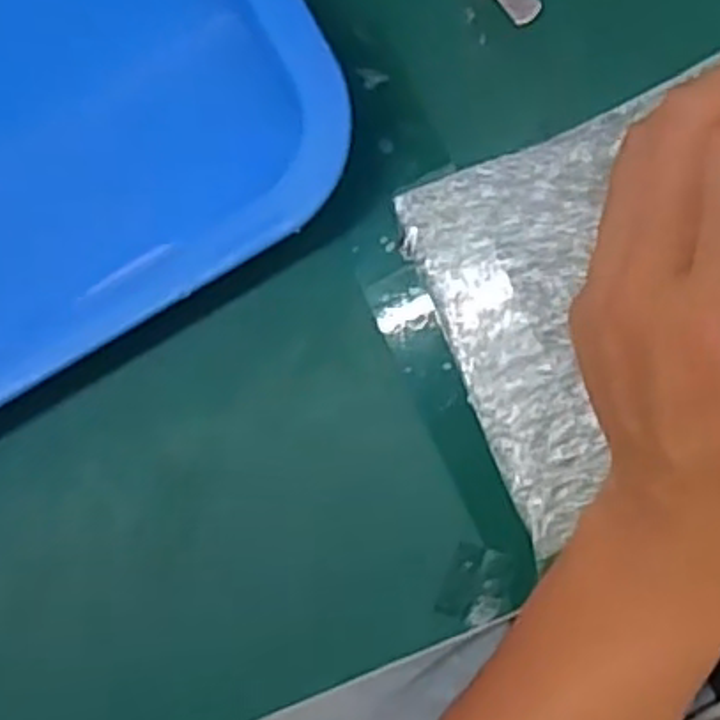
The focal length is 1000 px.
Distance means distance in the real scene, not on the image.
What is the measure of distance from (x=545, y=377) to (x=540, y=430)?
1.7cm

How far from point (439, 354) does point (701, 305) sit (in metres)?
0.117

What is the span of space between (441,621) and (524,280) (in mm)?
114

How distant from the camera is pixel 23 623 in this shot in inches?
14.44

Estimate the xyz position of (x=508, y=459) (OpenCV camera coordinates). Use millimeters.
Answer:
(48, 31, 313)

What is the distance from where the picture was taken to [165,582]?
35.5 cm

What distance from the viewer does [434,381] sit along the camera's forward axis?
0.322m

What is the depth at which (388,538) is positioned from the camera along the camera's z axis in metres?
0.333

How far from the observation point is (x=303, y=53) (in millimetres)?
292

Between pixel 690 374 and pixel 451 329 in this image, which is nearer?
pixel 690 374

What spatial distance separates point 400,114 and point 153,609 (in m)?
0.185

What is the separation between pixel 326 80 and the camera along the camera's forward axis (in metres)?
0.291

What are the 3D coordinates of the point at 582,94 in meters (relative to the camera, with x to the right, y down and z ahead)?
(0.068, -0.081, 0.298)

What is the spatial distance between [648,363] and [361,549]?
0.453 ft

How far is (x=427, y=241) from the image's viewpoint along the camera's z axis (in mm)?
316

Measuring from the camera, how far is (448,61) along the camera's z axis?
31.1 cm

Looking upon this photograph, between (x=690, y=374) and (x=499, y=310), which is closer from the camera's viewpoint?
(x=690, y=374)

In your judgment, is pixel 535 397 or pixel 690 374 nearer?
pixel 690 374

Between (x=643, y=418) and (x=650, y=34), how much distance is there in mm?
122

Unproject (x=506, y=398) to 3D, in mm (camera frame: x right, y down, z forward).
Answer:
(47, 12, 313)

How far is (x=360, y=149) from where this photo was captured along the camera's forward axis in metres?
0.320
